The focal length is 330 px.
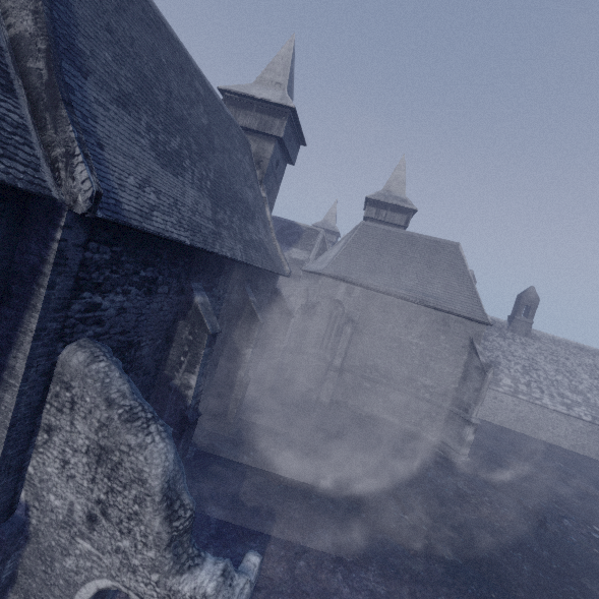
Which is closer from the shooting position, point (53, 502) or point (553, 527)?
point (53, 502)

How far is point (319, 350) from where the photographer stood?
70.2 feet

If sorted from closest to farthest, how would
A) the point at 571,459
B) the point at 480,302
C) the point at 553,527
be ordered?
1. the point at 553,527
2. the point at 480,302
3. the point at 571,459

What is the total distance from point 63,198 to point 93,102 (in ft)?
7.60

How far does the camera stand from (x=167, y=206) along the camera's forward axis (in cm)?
728

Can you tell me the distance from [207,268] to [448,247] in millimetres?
17269

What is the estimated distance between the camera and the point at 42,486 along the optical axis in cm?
567

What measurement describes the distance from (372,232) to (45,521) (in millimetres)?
21485

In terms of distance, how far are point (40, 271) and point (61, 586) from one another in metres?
5.25

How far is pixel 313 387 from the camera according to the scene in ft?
68.8

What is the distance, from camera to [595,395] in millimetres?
28480

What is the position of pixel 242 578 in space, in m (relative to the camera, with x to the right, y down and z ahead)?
(-0.97, 4.74, 5.60)

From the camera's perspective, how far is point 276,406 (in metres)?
17.6

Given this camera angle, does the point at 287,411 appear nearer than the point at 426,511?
No

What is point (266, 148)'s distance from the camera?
57.8 ft

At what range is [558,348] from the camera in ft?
105

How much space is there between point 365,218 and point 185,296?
2278cm

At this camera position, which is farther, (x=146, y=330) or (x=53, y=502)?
(x=146, y=330)

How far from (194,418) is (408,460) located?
11.7 m

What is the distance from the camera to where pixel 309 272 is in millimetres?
22459

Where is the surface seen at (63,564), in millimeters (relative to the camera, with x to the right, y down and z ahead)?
(-3951, 4444, 5537)

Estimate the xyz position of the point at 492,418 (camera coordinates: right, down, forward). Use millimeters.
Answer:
(16766, 10301, 28203)

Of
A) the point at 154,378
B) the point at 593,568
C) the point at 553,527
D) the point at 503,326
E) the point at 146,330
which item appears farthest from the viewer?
the point at 503,326
